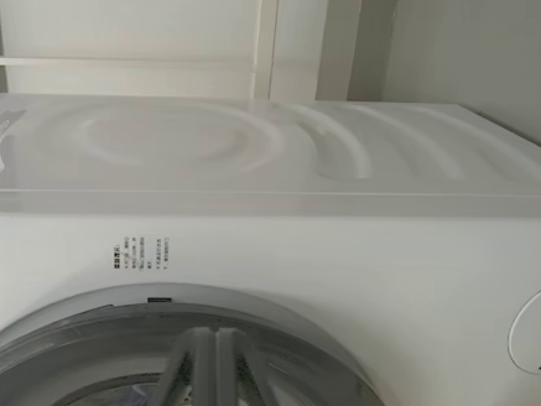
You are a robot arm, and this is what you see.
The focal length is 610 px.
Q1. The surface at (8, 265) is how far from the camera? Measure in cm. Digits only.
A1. 44.9

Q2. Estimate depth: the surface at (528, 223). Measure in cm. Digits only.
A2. 51.1

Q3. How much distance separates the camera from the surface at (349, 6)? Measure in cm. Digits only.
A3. 114.0

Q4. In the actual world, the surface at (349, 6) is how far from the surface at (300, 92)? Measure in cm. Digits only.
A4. 17.7

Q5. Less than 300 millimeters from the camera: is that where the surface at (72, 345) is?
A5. Nope.

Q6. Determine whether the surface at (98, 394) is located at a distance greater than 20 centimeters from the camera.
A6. Yep.

